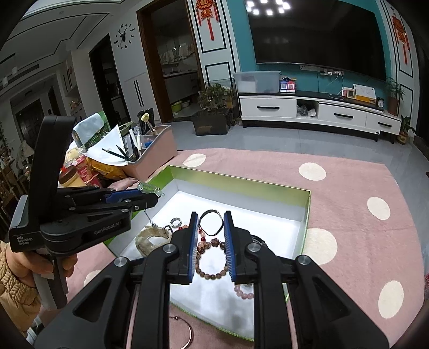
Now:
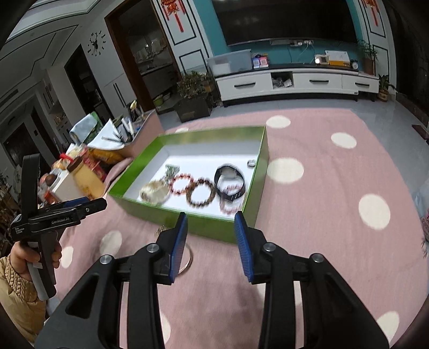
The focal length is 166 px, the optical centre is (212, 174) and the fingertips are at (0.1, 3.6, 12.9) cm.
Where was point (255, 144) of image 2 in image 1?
[288, 208]
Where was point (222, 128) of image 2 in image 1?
[249, 180]
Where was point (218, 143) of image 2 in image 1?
[244, 195]
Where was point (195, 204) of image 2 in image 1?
[204, 274]
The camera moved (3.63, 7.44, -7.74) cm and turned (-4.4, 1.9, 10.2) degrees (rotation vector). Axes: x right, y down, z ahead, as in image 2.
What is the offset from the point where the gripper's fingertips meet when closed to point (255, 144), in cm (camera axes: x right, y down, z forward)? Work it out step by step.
Same point in image 1: (288, 208)
Lens distortion: too large to triangulate
Depth by eye: about 32.7 cm
Right of the camera: about 8.8 cm
Down from the camera: about -6.2 cm
From the fingertips = (right, down, depth) - fingertips = (8.8, -6.2, 32.7) - (0.1, 3.6, 12.9) = (8.7, -9.8, 19.8) cm
Between the fingers? no
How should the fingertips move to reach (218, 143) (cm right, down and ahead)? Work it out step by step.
Same point in image 1: (244, 195)
Lens distortion: small
Without the rotation = (244, 195) rotated by (4.4, -1.9, -10.2) degrees = (240, 177)
Shift in y = 177 - 143 = 34 px
Pixels from centre = 177 - 174 = 3 px
Depth = (focal length * move down - pixels from centre * move ahead) / shift = (166 * 7.44 - 3 * (-7.74)) / 34 = (1235.04 - (-23.22)) / 34 = 1258.26 / 34 = 37.0 cm
Right of the camera = (x - centre x) * depth / focal length = (218 - 212) * 37.0 / 166 = 1.3 cm
Down from the camera = (y - centre y) * depth / focal length = (143 - 174) * 37.0 / 166 = -6.9 cm
From the fingertips = (right, down, depth) - fingertips = (1.3, -6.9, 37.0) - (0.1, 3.6, 12.9) = (1.2, -10.5, 24.1) cm
Between the fingers? no
